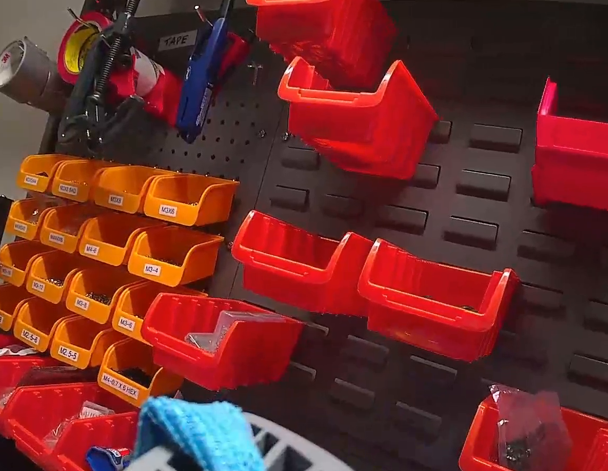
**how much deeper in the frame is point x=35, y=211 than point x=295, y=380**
Point x=35, y=211 is 8.9 inches farther back.

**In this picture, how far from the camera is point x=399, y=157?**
Roughly 20.5 inches.

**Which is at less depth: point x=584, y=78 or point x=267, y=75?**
Point x=584, y=78 is nearer the lens.

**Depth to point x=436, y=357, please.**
About 20.6 inches.

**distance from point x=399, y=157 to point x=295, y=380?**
The distance is about 10.8 inches.

